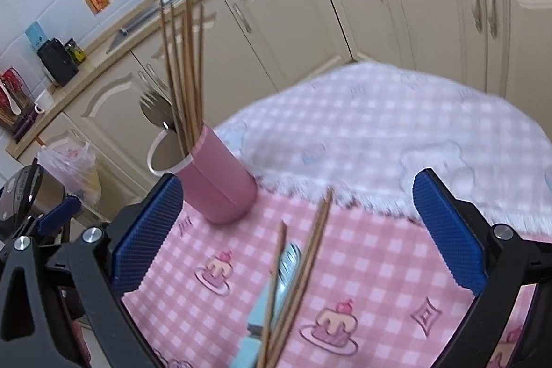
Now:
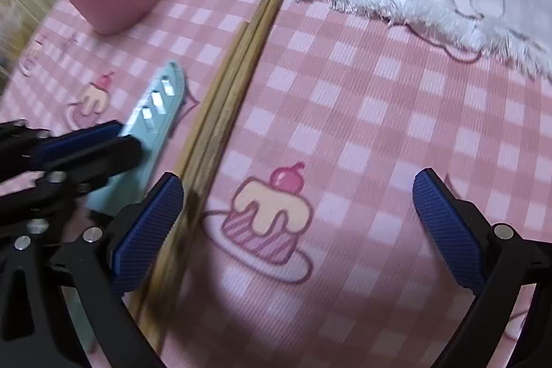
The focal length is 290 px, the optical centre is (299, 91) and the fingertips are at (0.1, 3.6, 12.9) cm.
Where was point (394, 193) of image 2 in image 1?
[397, 309]
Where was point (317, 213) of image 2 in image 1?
[359, 322]
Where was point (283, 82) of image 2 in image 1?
[339, 259]
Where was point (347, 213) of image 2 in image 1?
[374, 320]
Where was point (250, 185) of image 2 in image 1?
[325, 312]
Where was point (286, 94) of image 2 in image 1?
[341, 266]
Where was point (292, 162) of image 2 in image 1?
[346, 300]
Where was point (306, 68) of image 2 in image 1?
[350, 250]
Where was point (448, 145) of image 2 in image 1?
[428, 283]
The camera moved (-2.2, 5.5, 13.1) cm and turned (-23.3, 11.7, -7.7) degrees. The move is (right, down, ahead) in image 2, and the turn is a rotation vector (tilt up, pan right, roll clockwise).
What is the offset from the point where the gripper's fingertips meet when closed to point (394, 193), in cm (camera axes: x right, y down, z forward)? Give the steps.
Match in image 1: (397, 309)
Lens distortion: too large to triangulate
Depth ≈ 11.2 cm
Right of the camera ≈ 4.0 cm
Down from the camera ≈ 4.3 cm
From the fingertips = (right, down, depth) − fingertips = (4.0, 4.3, 11.2) − (0.1, 3.6, 12.9) = (3.9, 0.7, -1.7) cm
Is that point where the fingertips would close? maybe
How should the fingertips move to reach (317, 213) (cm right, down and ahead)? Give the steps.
Match in image 1: (359, 322)
Lens distortion: too large to triangulate
Depth ≈ 11.4 cm
Right of the camera ≈ 0.8 cm
Down from the camera ≈ 5.1 cm
From the fingertips = (right, down, depth) − fingertips = (0.8, 5.1, 11.4) − (0.1, 3.6, 12.9) = (0.7, 1.5, -1.5) cm
Is that point where the fingertips would close? maybe
